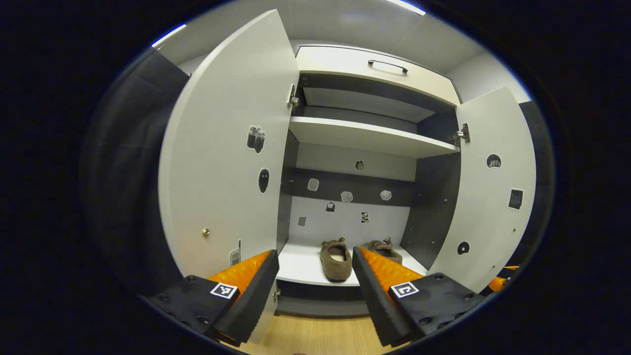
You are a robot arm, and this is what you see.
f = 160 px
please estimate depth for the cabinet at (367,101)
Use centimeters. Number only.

55.6

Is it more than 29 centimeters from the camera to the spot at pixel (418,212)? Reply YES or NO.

YES

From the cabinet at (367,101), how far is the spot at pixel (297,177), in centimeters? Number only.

47.1

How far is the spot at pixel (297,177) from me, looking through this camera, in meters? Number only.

0.652

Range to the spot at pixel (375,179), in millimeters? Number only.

657

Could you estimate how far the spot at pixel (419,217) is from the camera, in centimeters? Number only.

55.5

